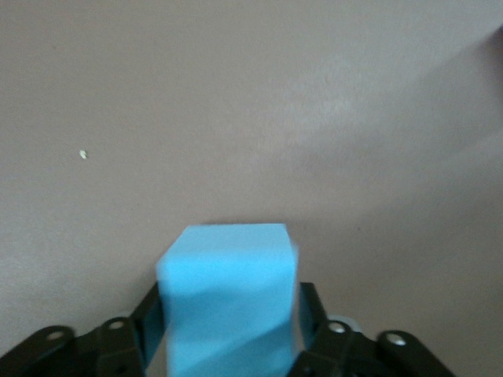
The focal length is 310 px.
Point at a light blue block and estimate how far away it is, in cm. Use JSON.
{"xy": [225, 276], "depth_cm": 13.9}
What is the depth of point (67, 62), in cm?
21.6
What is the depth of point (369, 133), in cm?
22.9
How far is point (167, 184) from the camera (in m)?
0.214
